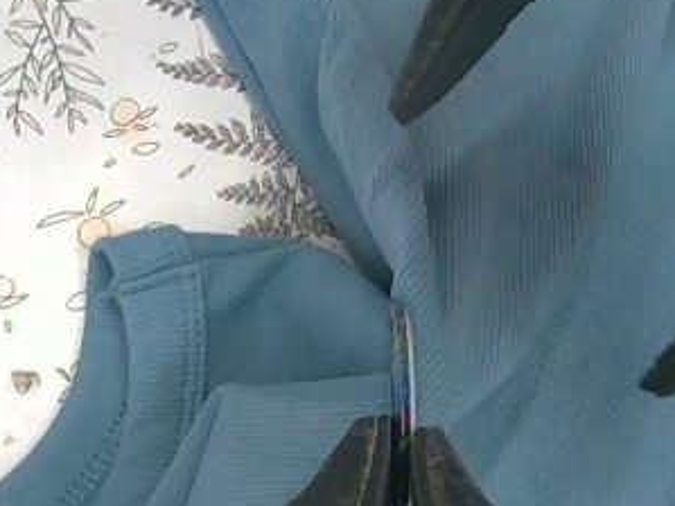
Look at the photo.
- point (244, 7) depth estimate: 249 mm
- point (468, 150) z distance from camera: 251 mm
- point (111, 464) observed depth: 221 mm
- camera depth of point (326, 220): 251 mm
- point (138, 414) depth from viewpoint: 225 mm
